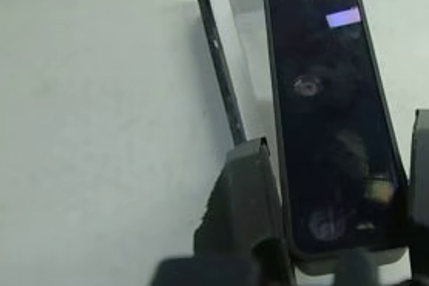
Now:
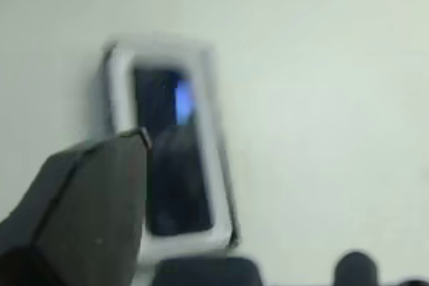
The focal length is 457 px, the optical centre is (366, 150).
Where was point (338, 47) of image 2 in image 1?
out of view
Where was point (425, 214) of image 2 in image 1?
out of view
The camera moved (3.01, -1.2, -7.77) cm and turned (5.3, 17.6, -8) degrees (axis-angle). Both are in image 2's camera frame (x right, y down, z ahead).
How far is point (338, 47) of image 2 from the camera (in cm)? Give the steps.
In image 1: out of view, so can't triangulate
Depth by eye ≈ 33.0 cm
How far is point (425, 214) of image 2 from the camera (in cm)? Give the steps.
In image 1: out of view, so can't triangulate
Depth by eye ≈ 30.7 cm
